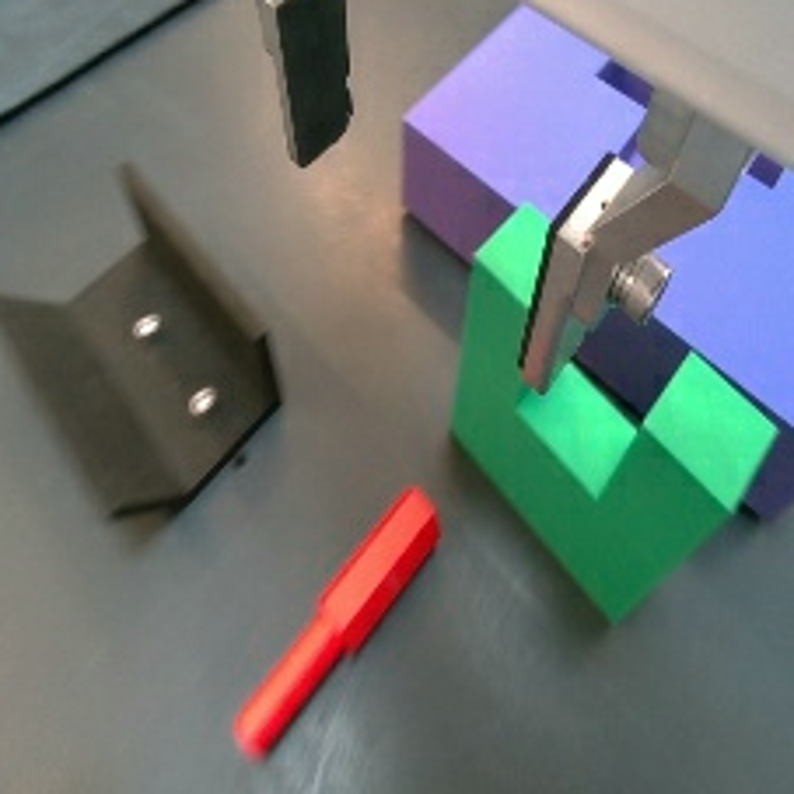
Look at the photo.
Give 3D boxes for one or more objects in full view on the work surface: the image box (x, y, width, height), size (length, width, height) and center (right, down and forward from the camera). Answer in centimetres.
1. green U-shaped block: [451, 206, 326, 417], [9.8, 3.4, 9.9], [7.1, 0.6, 22.2] cm
2. red plastic peg: [234, 486, 207, 273], [10.0, 2.1, 2.0], [-2.2, 6.5, 23.3] cm

